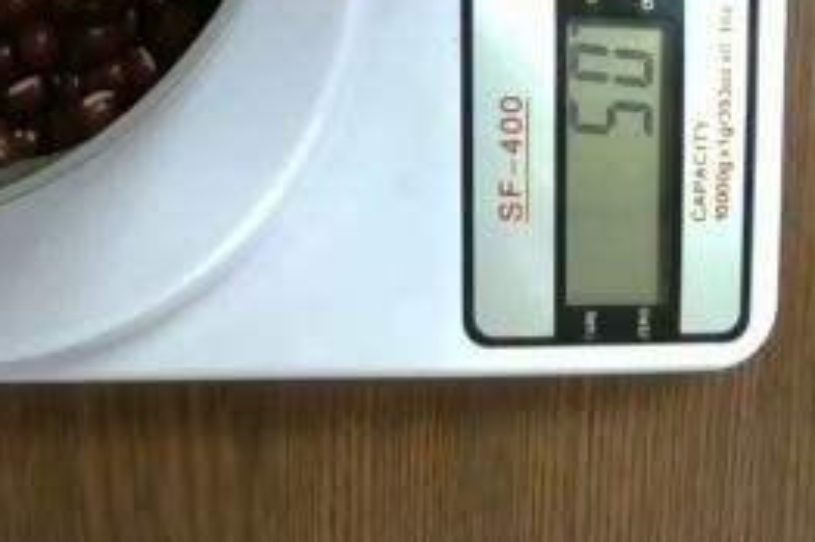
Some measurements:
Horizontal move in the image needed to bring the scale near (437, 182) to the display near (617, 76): right.
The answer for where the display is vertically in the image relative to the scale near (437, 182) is up.
